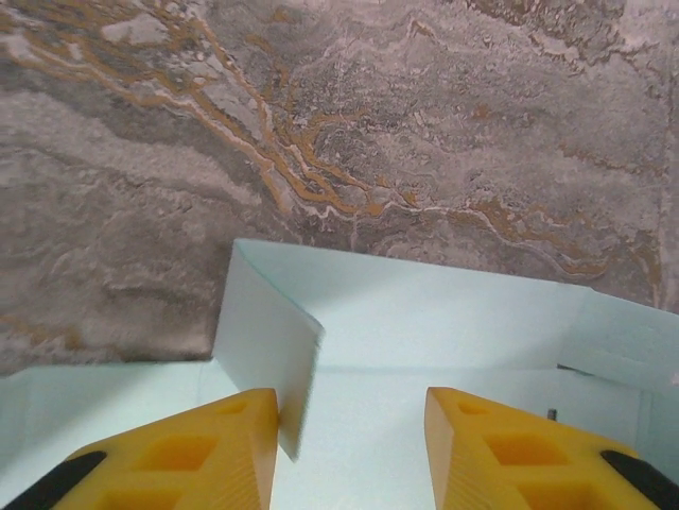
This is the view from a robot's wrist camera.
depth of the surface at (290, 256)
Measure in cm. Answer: 13.1 cm
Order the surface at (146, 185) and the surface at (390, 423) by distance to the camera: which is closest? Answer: the surface at (146, 185)
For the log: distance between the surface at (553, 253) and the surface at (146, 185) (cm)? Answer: 16.2 cm
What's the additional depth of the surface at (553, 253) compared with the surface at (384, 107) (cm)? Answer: 3.3 cm
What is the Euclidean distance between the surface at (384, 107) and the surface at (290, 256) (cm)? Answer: 6.4 cm
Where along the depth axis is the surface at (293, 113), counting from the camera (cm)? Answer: 13.5 cm
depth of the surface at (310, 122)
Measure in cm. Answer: 13.7 cm
